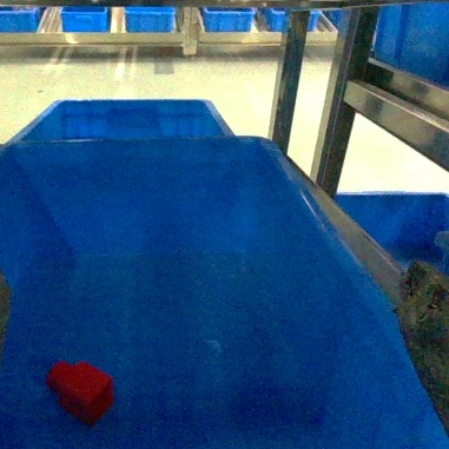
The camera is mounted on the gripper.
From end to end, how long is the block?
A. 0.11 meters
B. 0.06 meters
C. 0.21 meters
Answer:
B
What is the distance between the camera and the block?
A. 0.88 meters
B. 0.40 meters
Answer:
B
